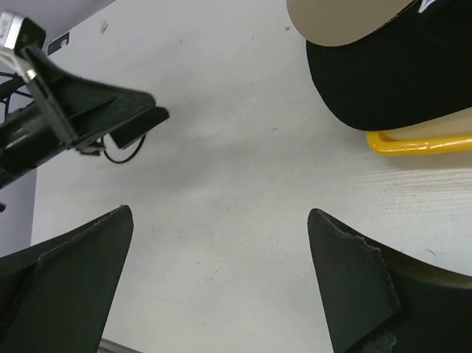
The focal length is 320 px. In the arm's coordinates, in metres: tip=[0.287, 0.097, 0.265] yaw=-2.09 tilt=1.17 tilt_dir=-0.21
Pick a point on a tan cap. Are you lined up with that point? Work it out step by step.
Tan cap: pixel (332, 14)
Going straight down, the gripper lands at: (356, 228)
Offset right in the picture ≈ 0.023 m, ignoring height (the point only appears left of the landing spot because of the viewpoint)
Offset up in the picture ≈ 0.180 m
Picture right, in the arm's axes = (cos(yaw), sin(yaw)) = (cos(-2.09), sin(-2.09)) = (-0.496, -0.868)
Picture up, in the arm's axes = (-sin(yaw), cos(yaw)) = (0.868, -0.496)
Move = offset right × picture right + offset up × picture up = 0.023 × (-0.496, -0.868) + 0.180 × (0.868, -0.496) = (0.145, -0.109) m
New position = tip + move = (0.287, 0.097) + (0.145, -0.109) = (0.432, -0.012) m
Length of the move = √(0.145² + (-0.109)²) = 0.181 m
Lined up (within 0.02 m)? 0.181 ≥ 0.02, so no
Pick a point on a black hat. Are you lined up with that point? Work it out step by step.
Black hat: pixel (418, 70)
Going straight down, the gripper lands at: (356, 228)
Offset right in the picture ≈ 0.080 m
Offset up in the picture ≈ 0.118 m
Picture right, in the arm's axes = (cos(yaw), sin(yaw)) = (cos(-2.09), sin(-2.09)) = (-0.496, -0.868)
Picture up, in the arm's axes = (-sin(yaw), cos(yaw)) = (0.868, -0.496)
Move = offset right × picture right + offset up × picture up = 0.080 × (-0.496, -0.868) + 0.118 × (0.868, -0.496) = (0.063, -0.128) m
New position = tip + move = (0.287, 0.097) + (0.063, -0.128) = (0.350, -0.031) m
Length of the move = √(0.063² + (-0.128)²) = 0.143 m
Lined up (within 0.02 m)? 0.143 ≥ 0.02, so no
